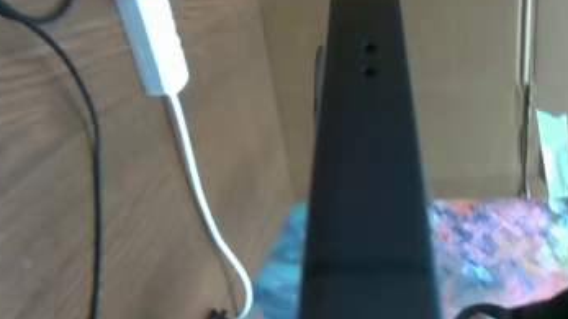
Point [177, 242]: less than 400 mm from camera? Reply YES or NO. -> NO
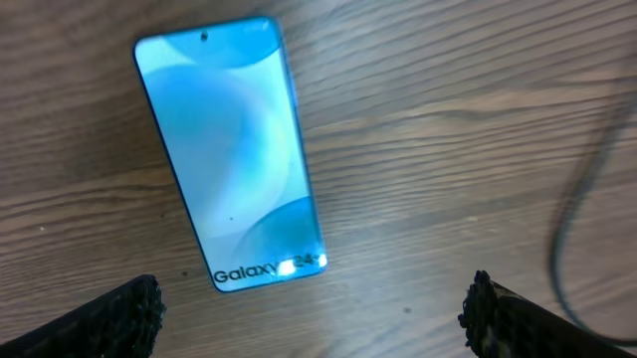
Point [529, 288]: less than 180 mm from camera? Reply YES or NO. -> NO
